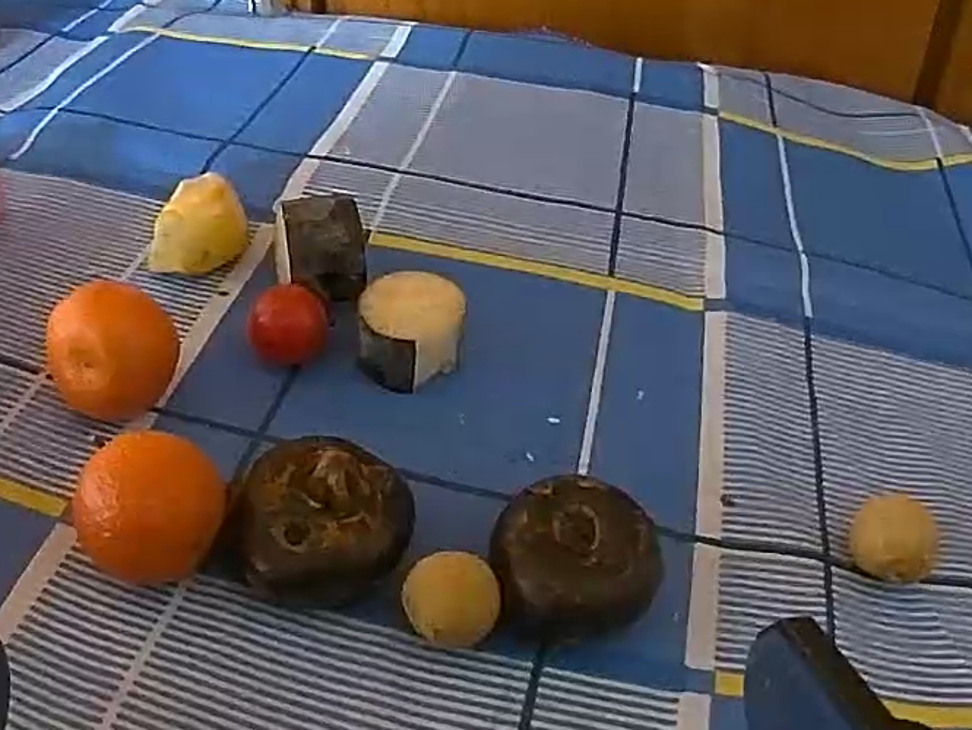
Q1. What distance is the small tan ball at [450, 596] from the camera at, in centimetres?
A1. About 20.8 cm.

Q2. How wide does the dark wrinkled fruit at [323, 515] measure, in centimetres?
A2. About 4.8 cm, judging by the image.

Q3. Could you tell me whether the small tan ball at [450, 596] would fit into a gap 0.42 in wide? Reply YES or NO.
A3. NO

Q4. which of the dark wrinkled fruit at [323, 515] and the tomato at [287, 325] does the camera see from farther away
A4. The tomato is farther.

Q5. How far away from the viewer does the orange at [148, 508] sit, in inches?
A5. Roughly 8.3 in.

